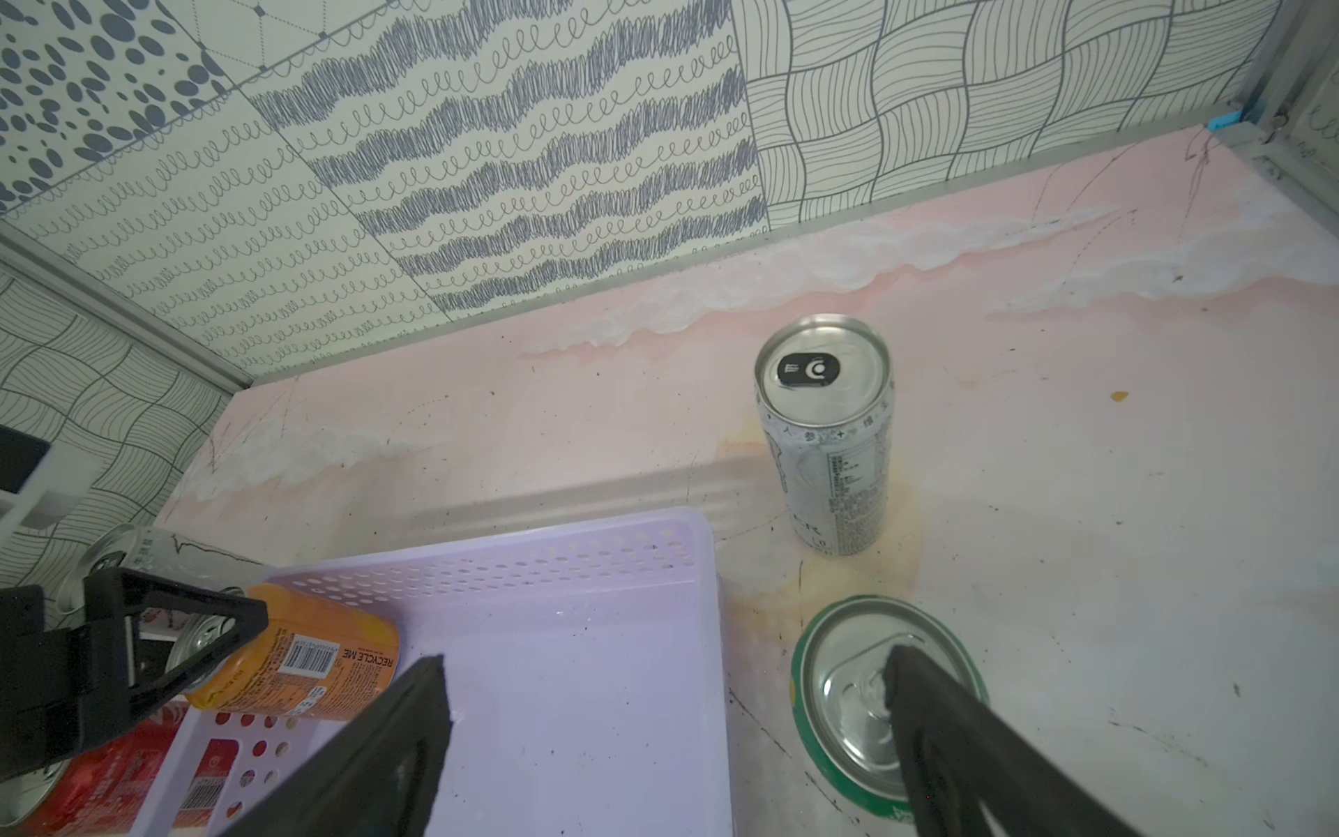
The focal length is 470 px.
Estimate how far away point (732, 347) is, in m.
0.412
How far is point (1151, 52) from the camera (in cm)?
37.0
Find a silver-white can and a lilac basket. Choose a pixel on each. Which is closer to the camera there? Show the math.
Silver-white can: pixel (825, 367), depth ≈ 19.4 cm
Lilac basket: pixel (569, 620), depth ≈ 32.6 cm
Compare the depths: 19.4 < 32.6
Closer: silver-white can
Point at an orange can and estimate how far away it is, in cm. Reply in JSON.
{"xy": [318, 667], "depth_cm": 29.3}
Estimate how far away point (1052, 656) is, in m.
0.233
